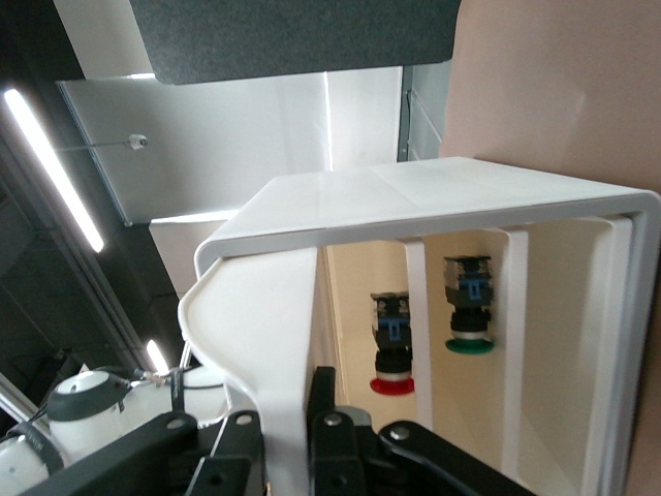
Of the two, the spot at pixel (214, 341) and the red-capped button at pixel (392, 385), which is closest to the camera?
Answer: the spot at pixel (214, 341)
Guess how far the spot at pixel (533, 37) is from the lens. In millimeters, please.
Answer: 389 mm
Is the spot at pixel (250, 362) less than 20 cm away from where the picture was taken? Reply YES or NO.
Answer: YES
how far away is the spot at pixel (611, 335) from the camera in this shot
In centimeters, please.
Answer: 27.8 cm
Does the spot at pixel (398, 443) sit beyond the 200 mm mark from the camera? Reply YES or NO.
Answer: NO
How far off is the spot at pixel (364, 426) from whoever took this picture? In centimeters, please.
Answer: 12.6 cm
